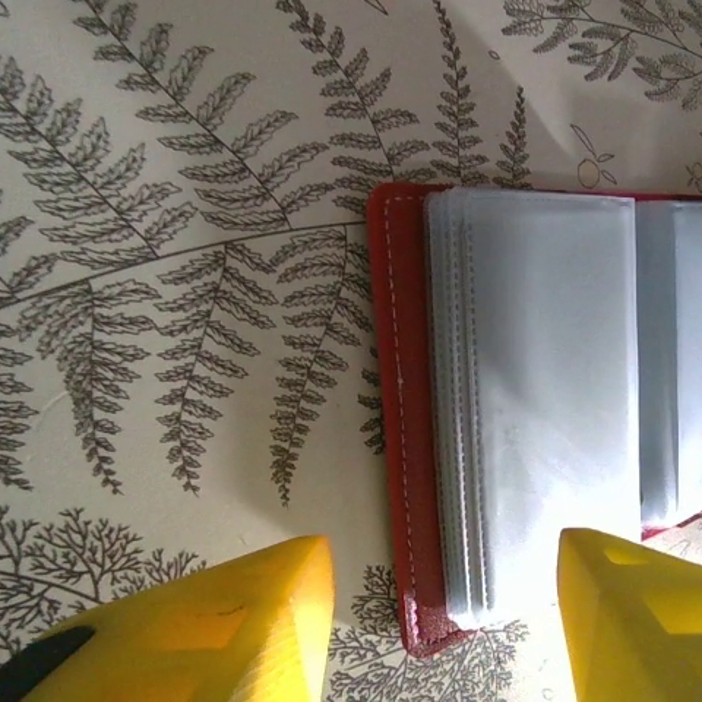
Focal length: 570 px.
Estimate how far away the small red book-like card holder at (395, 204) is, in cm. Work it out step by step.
True size ≈ 10.4 cm
Opposite edges: (407, 184), (427, 654)
Apparent size = √((427 - 407)² + (654 - 184)²) = 470 px
Distance = focal length · true size / apparent size = 570 · 10.4 / 470 = 12.6 cm
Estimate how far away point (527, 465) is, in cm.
13.0
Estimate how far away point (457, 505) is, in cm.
12.4
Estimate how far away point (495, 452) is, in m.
0.125
